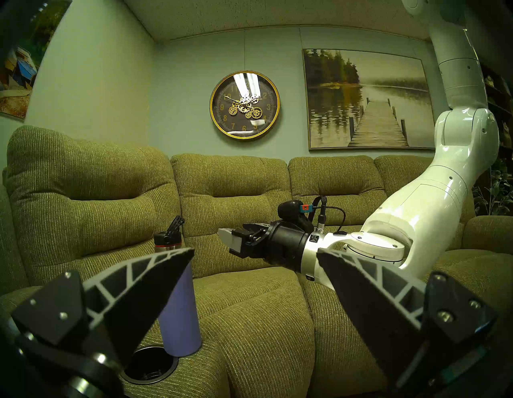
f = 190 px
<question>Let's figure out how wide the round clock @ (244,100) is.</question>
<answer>about 0.58m</answer>
